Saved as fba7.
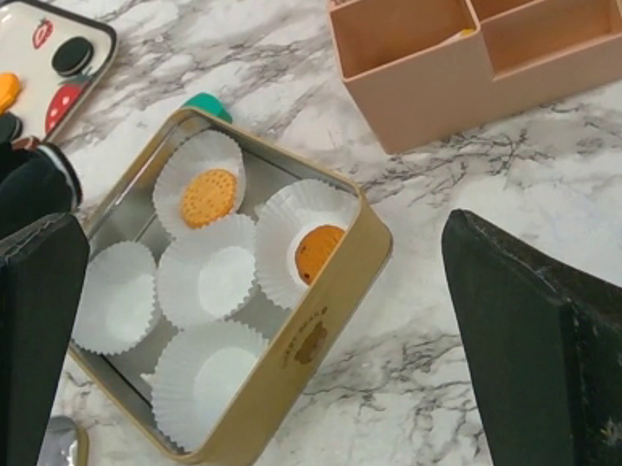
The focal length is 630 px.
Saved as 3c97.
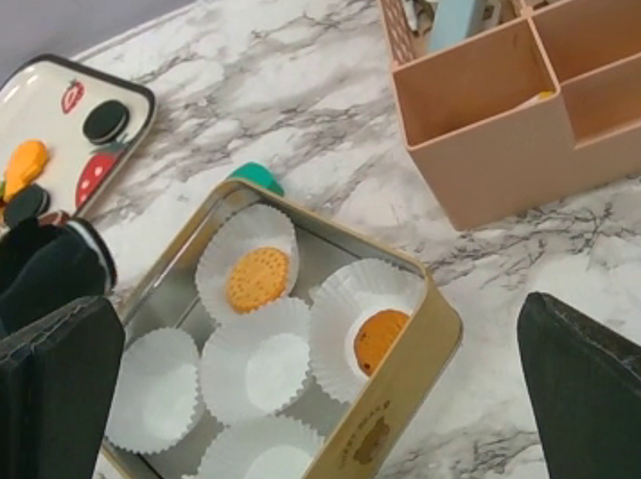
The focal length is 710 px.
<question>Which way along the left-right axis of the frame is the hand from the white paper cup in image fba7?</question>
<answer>right</answer>
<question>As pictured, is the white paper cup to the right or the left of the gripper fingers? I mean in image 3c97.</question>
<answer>left</answer>
